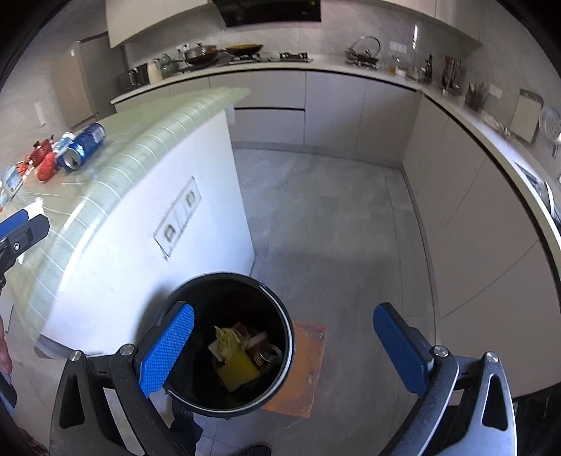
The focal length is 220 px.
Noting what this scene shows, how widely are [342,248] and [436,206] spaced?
1.985 feet

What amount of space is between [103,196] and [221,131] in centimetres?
42.8

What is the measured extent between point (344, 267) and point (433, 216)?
2.011ft

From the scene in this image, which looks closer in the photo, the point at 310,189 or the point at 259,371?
the point at 259,371

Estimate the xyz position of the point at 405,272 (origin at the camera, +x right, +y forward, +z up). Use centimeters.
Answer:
(67.6, 104.3, -16.6)

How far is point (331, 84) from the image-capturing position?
45.89 inches

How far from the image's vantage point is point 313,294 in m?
0.998

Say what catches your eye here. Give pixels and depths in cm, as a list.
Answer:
- yellow sponge [237, 367]: 39.6 cm
- black bin [230, 346]: 41.6 cm

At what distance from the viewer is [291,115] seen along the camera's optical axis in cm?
144.7

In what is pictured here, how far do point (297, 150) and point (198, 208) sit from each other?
1.417 m

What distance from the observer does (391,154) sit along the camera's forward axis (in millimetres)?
1494

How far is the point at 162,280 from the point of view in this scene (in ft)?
1.335

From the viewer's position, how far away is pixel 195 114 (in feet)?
1.223

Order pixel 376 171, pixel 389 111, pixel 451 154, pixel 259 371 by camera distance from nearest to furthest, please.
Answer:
pixel 259 371
pixel 451 154
pixel 389 111
pixel 376 171

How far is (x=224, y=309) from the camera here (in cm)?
43.2

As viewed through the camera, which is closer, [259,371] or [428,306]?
[259,371]

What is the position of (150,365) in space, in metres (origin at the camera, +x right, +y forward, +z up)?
(-0.051, 0.061, -0.047)

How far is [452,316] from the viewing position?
69.3cm
